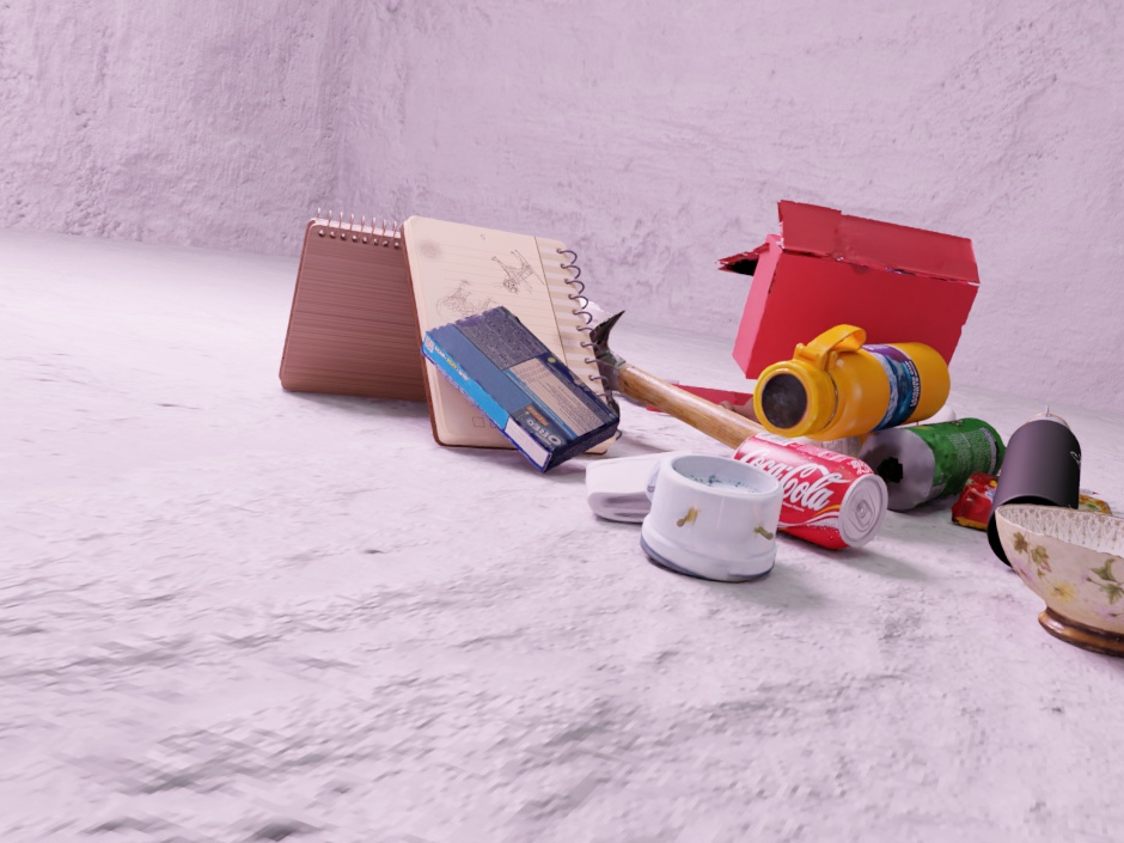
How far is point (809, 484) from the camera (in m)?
0.734
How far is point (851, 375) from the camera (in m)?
0.897
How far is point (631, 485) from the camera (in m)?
0.754
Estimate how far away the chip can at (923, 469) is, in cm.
101.5
